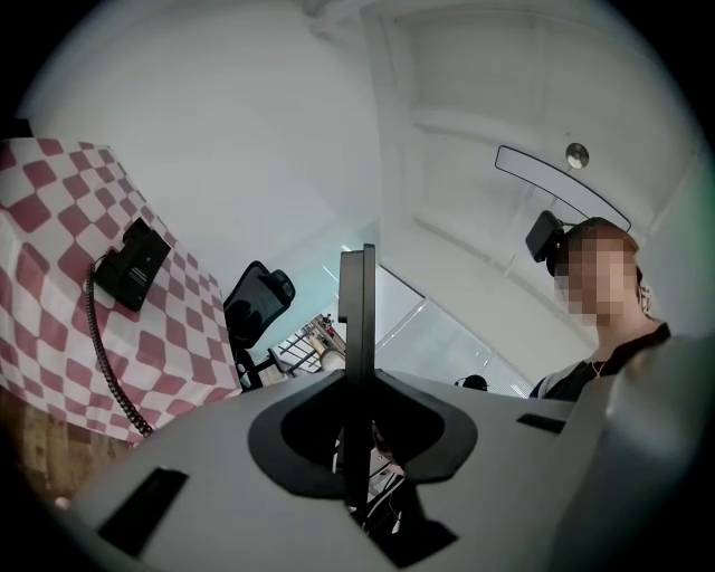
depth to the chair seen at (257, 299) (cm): 116
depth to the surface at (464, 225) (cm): 200
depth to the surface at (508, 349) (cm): 159
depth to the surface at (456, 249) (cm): 227
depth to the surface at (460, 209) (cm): 191
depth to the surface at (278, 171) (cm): 105
